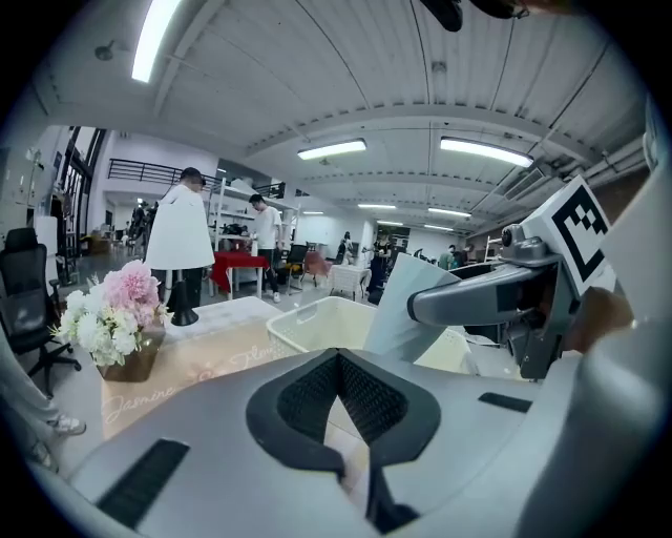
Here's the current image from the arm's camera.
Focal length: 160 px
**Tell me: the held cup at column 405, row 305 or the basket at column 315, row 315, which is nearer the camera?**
The held cup

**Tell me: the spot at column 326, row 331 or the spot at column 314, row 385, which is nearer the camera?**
The spot at column 314, row 385

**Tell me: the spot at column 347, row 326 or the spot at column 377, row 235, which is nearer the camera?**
The spot at column 347, row 326

